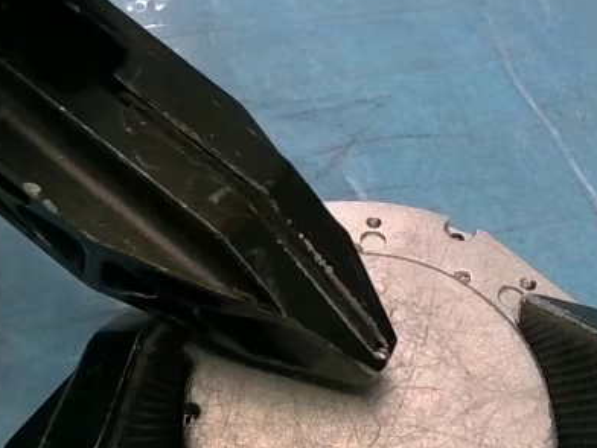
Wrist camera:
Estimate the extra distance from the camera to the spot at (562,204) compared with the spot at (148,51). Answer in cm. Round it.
8 cm
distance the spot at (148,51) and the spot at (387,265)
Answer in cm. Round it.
5 cm
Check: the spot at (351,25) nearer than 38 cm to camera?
yes
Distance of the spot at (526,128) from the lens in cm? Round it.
19 cm
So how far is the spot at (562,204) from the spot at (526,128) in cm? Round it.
3 cm
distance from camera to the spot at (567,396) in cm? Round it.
8 cm
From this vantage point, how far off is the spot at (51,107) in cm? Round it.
7 cm
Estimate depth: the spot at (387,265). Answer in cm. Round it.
10 cm
